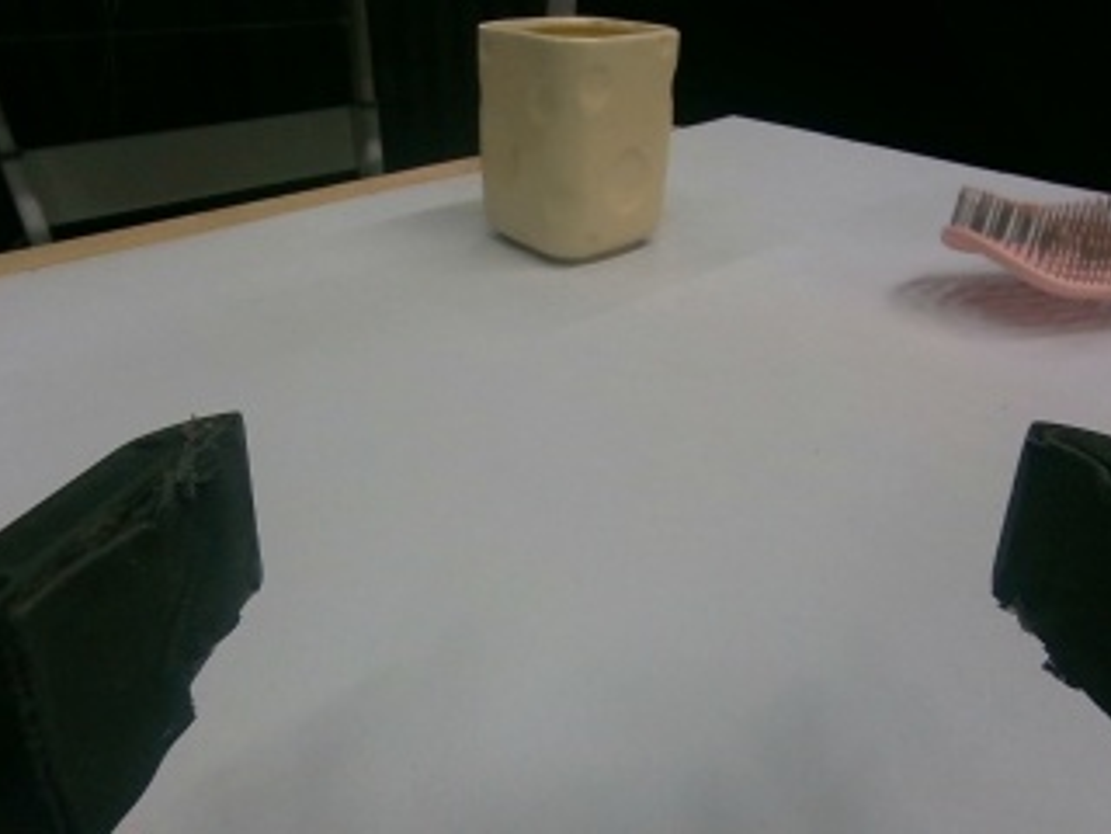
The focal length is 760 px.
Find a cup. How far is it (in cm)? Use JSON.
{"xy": [574, 71], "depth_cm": 34.5}
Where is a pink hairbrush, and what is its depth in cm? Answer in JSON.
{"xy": [1095, 251], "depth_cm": 35.7}
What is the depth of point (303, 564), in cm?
21.2
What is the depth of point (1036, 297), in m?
0.386
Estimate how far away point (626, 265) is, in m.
0.405
